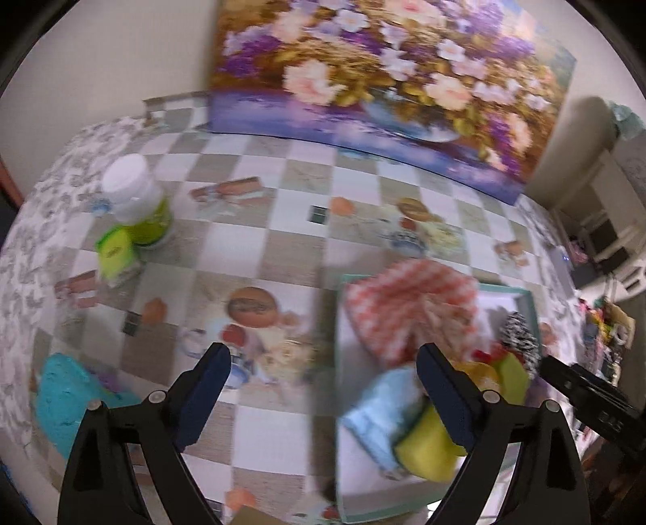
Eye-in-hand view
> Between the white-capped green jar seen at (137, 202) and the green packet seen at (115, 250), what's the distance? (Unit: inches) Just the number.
2.9
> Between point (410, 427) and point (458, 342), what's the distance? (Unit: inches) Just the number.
3.3
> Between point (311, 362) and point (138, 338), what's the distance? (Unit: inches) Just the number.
6.9
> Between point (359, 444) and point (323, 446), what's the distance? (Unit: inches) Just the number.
1.3
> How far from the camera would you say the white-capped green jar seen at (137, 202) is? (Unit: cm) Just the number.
17.1
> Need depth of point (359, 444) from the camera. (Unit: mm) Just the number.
185
